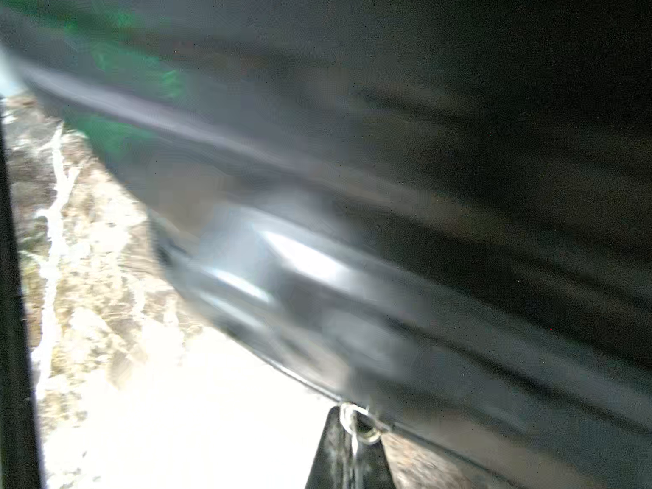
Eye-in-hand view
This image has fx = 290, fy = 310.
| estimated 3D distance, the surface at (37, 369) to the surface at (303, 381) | 0.188 m |
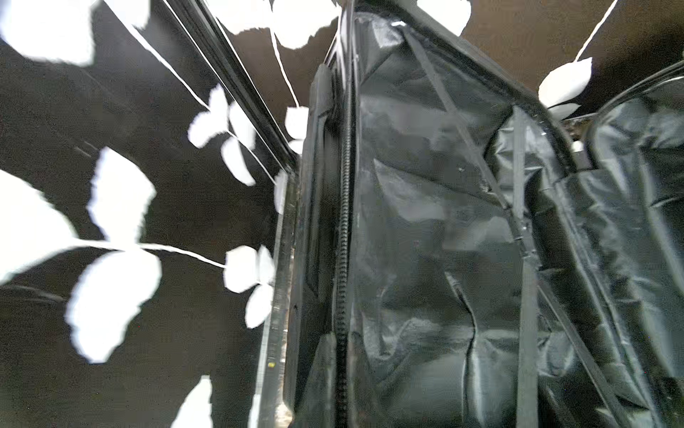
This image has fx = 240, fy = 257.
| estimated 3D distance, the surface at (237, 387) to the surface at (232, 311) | 0.110 m |
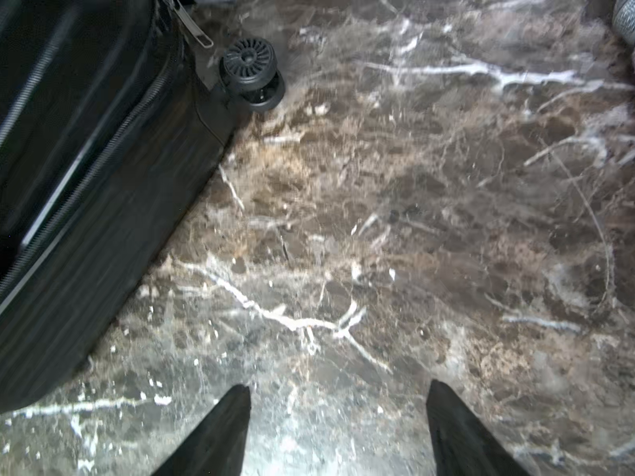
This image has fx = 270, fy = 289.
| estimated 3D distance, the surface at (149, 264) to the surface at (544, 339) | 0.353 m |
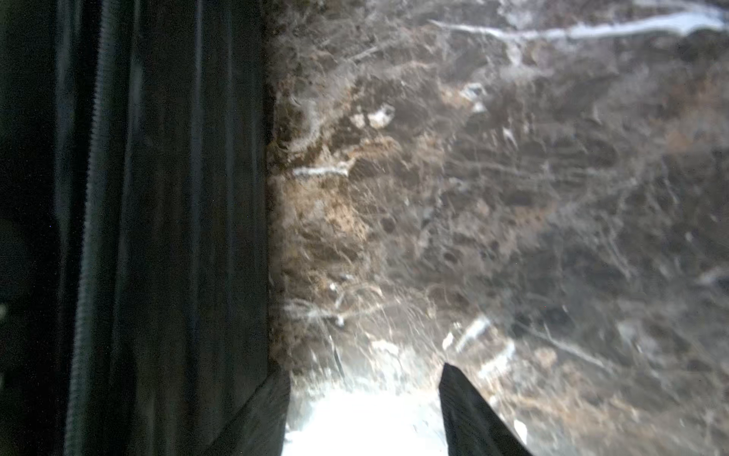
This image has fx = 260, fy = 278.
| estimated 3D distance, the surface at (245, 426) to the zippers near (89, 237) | 0.074 m |
